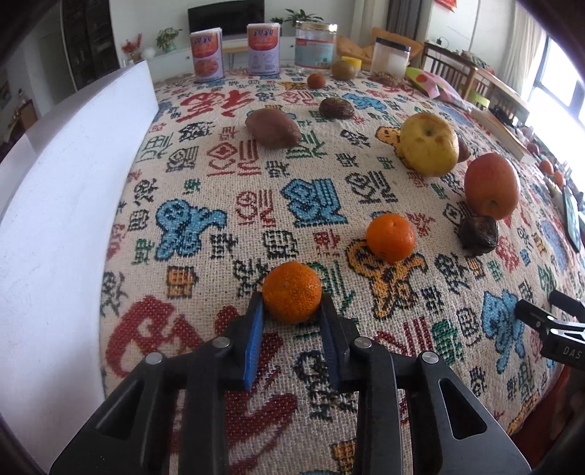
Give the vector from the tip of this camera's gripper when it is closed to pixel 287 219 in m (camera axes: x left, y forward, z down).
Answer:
(0.002, 0.031, -0.051)

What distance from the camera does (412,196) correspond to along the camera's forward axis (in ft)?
0.599

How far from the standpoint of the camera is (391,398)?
1.88 inches

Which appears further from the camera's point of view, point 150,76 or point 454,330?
point 150,76

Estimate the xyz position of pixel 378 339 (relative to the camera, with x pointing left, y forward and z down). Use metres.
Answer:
(-0.052, 0.116, 0.057)

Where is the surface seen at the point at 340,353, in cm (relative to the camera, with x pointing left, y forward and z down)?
(-1.8, 7.2, 4.0)

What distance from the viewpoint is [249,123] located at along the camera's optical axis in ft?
0.663

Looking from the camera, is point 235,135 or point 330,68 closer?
point 235,135

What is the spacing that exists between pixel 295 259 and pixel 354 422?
10.6 centimetres

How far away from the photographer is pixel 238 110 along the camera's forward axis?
0.859 ft

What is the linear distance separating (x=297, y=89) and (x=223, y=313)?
360 mm

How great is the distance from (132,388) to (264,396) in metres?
0.071

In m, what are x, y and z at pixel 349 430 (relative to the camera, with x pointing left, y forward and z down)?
(-0.032, 0.086, 0.101)

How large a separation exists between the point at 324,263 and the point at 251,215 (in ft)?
0.208

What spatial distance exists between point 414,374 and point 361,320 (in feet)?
0.201

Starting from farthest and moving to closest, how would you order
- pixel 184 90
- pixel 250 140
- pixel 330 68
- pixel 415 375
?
pixel 330 68 > pixel 184 90 > pixel 250 140 > pixel 415 375

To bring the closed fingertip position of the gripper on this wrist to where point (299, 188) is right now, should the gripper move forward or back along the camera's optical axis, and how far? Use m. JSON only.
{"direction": "forward", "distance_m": 0.048}

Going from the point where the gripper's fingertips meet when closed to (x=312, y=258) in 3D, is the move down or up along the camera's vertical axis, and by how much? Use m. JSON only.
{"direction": "up", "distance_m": 0.024}

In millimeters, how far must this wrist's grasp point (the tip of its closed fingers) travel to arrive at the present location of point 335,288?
29

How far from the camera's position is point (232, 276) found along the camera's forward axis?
0.136 meters

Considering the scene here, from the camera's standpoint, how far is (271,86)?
321 millimetres

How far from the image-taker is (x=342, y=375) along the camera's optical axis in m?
0.064

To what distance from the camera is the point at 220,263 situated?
141mm

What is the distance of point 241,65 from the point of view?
191.0 centimetres

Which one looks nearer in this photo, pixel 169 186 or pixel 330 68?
pixel 169 186

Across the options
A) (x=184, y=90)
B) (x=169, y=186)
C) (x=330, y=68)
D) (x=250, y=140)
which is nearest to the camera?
(x=169, y=186)

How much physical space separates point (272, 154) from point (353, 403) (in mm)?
210
